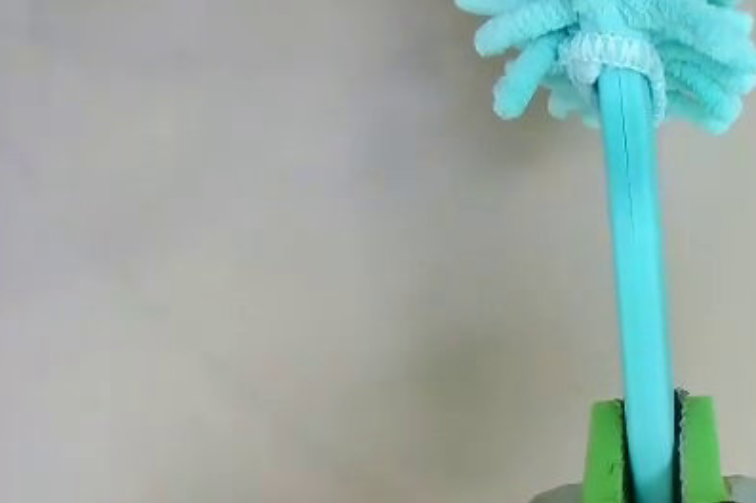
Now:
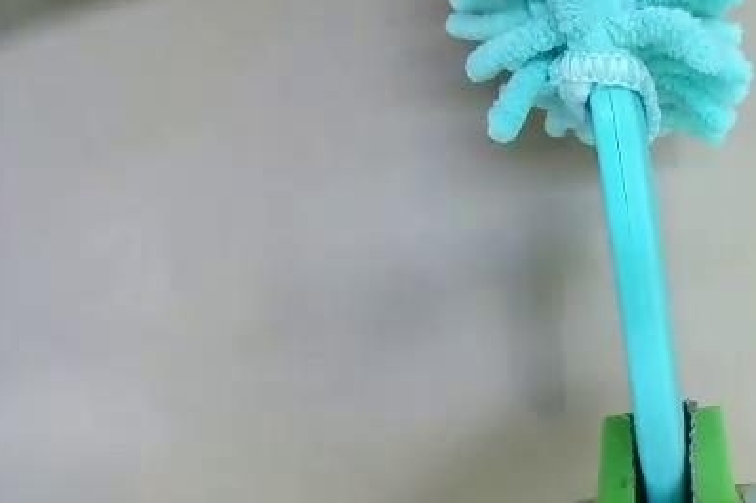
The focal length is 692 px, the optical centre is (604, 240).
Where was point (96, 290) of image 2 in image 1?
[217, 51]
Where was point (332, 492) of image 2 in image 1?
[426, 160]
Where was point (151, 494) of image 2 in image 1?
[278, 200]
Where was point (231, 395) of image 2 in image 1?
[339, 101]
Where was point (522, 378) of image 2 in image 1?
hidden
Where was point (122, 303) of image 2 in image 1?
[242, 55]
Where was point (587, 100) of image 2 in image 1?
moved
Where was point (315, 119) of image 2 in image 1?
out of view
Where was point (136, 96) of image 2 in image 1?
out of view
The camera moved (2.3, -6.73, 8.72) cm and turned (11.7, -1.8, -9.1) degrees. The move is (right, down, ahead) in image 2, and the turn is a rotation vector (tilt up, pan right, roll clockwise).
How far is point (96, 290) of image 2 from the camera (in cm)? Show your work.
Same point in image 1: (217, 51)
Lens distortion: too large to triangulate
Estimated depth ≈ 18.6 cm
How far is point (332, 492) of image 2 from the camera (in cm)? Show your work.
Same point in image 1: (426, 160)
Lens distortion: too large to triangulate
Estimated depth ≈ 20.2 cm
